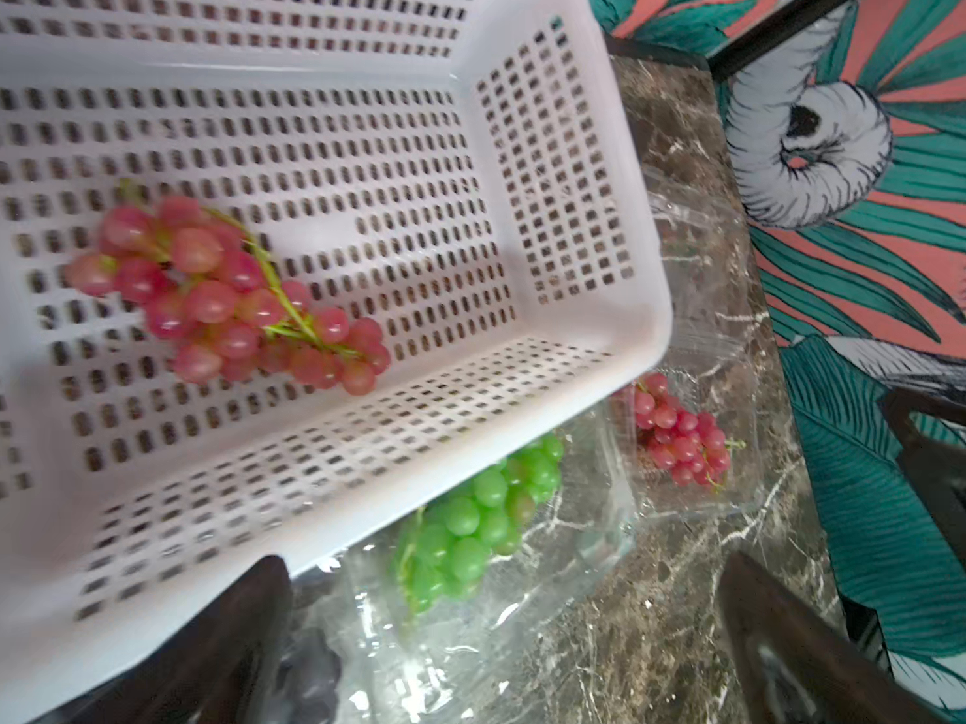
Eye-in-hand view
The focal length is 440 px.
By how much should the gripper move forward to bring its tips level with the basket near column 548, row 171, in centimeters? about 26 centimeters
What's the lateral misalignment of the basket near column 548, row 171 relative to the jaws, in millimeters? right 34 millimeters
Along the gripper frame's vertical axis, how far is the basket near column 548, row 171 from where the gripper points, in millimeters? up 40 millimeters
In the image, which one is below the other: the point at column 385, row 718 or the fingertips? the point at column 385, row 718
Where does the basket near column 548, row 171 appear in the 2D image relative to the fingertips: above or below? above
